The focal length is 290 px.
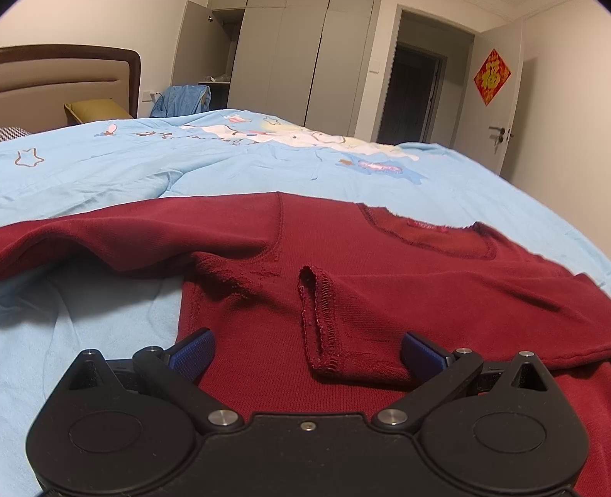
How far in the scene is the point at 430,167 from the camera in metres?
0.844

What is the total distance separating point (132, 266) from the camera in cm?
15.0

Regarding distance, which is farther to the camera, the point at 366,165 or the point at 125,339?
the point at 366,165

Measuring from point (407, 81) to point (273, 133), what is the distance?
336.6cm

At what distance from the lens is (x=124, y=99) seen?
4.838 ft

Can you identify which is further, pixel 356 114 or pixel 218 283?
pixel 356 114

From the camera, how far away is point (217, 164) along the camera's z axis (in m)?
0.445

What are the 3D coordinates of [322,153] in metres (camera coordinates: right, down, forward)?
(0.043, -0.248, 0.730)

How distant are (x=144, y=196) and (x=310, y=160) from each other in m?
0.417

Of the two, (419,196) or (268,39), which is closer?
(419,196)

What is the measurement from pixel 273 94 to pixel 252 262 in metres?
2.706

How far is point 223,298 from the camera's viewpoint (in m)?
0.162

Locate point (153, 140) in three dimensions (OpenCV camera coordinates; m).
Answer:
(-0.419, -0.302, 0.679)

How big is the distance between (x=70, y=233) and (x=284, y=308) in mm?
130

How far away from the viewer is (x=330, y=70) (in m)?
2.294

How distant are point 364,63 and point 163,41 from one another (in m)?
1.822

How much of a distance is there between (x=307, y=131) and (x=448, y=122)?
2896 millimetres

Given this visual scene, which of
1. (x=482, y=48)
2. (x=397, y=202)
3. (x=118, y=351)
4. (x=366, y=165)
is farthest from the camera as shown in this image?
(x=482, y=48)

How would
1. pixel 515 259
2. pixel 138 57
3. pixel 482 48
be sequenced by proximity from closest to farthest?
1. pixel 515 259
2. pixel 138 57
3. pixel 482 48

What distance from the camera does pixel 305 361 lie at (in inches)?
5.26

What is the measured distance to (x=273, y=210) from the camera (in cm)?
28.4

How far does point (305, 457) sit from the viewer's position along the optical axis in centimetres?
4.8

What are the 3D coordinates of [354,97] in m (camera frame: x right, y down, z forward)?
(0.439, -1.392, 2.382)
